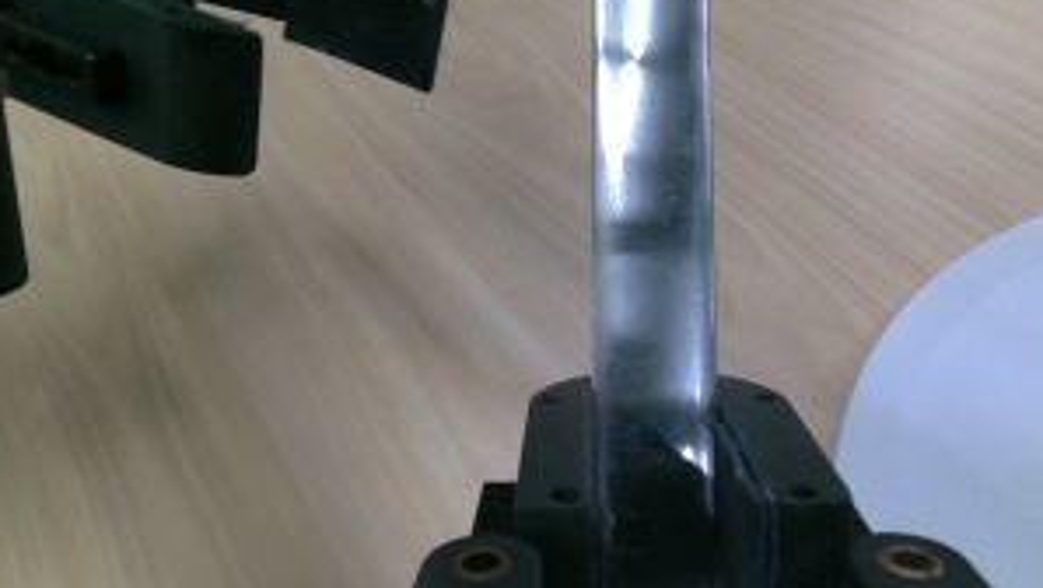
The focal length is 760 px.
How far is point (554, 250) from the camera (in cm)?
25.0
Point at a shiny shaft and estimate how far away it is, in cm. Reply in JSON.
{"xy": [652, 92], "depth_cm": 8.9}
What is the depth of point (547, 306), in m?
0.24
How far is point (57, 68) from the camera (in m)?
0.12
